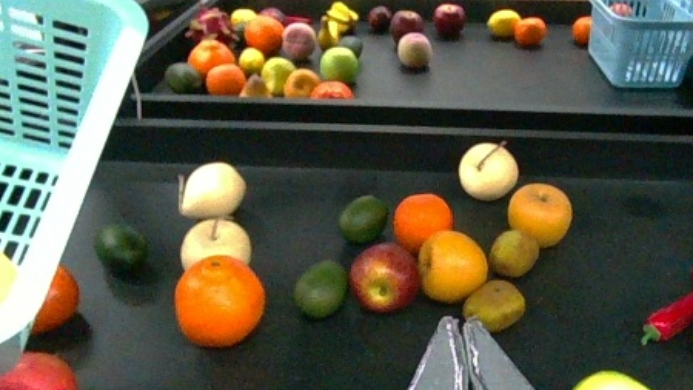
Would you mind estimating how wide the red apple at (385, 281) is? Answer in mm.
80 mm

